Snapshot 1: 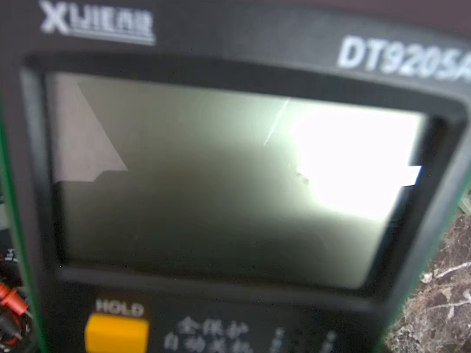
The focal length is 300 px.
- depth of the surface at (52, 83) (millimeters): 42
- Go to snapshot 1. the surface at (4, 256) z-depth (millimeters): 201
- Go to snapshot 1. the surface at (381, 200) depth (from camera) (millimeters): 54
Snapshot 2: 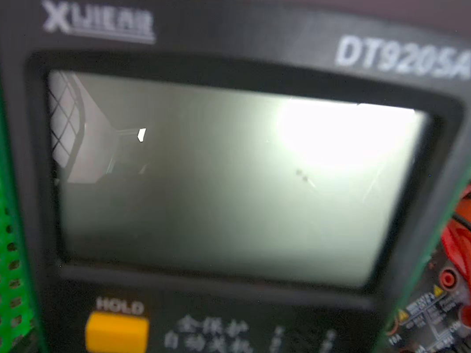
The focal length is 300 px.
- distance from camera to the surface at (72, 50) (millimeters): 42
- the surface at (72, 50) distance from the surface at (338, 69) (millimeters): 41
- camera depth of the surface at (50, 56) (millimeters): 42
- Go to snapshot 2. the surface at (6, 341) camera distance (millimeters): 116
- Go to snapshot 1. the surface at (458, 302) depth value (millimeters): 392
